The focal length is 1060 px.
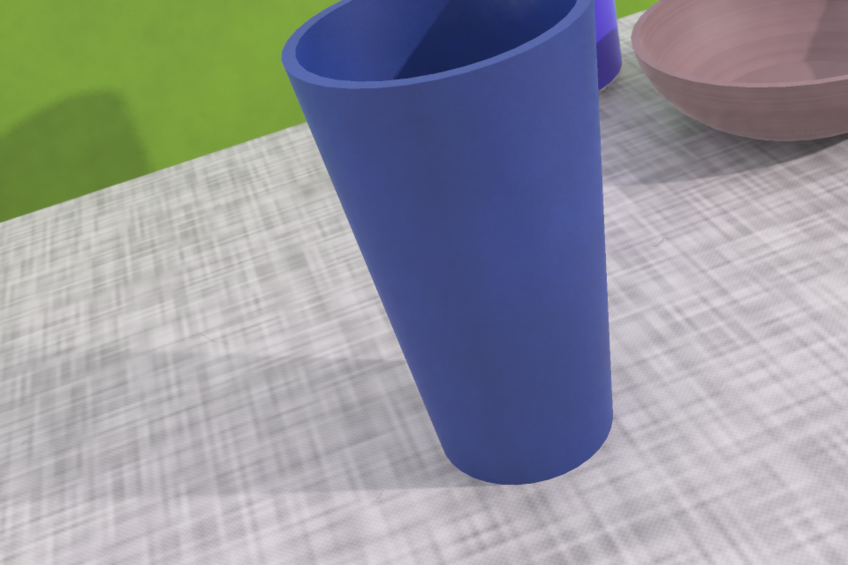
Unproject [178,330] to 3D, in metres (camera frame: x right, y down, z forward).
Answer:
(-0.082, 0.016, 0.357)

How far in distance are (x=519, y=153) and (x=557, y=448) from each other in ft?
0.273

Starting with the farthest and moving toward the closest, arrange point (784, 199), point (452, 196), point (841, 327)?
point (784, 199) > point (841, 327) > point (452, 196)

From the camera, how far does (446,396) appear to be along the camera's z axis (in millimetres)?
250

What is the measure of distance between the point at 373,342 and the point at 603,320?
9.6 cm

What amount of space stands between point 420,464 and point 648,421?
2.35 inches

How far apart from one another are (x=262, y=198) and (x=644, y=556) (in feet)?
0.786

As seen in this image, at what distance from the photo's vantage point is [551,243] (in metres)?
0.222

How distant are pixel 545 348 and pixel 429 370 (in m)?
0.028

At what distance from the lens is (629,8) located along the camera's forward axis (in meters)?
0.720

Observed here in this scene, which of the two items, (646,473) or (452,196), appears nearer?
(452,196)

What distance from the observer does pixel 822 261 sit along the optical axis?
31.0cm

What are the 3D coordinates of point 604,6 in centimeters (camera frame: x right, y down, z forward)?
(7.1, -10.8, 41.6)

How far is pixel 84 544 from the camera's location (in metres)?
0.280

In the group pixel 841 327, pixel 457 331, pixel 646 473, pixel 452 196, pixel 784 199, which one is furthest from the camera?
pixel 784 199

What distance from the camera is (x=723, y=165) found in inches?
14.44

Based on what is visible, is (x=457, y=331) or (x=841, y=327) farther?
(x=841, y=327)

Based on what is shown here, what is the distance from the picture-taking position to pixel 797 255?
12.40 inches

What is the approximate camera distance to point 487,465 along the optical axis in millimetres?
261

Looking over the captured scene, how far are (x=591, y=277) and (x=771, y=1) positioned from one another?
0.234m

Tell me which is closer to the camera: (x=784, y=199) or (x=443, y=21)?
(x=443, y=21)

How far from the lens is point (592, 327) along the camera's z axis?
0.801 feet

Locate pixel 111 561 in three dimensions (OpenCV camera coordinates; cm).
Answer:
(-8.0, 7.1, 27.2)
